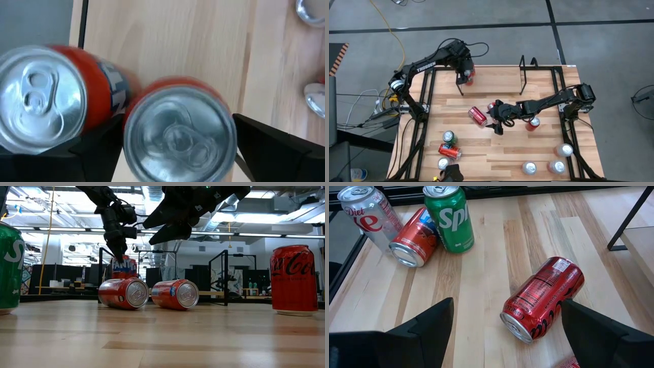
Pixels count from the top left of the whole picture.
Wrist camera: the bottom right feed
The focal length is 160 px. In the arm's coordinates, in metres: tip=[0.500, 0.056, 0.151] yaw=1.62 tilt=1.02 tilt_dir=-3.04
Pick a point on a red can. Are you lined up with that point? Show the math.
Red can: at (543, 298)
Where the gripper would land if lowered straight down: (510, 354)
Error right in the image ≈ 0.044 m
Error up in the image ≈ 0.050 m
Image right, in the arm's axes = (cos(yaw), sin(yaw)) = (cos(1.62), sin(1.62)) = (-0.049, 0.999)
Image up, in the arm's axes = (-sin(yaw), cos(yaw)) = (-0.999, -0.049)
Move = error right × image right + error up × image up = 0.044 × (-0.049, 0.999) + 0.050 × (-0.999, -0.049) = (-0.052, 0.042) m
New position = tip + move = (0.500, 0.056) + (-0.052, 0.042) = (0.448, 0.098) m
Length of the move = √((-0.052)² + 0.042²) = 0.067 m
Lined up (within 0.02 m)? 0.067 ≥ 0.02, so no
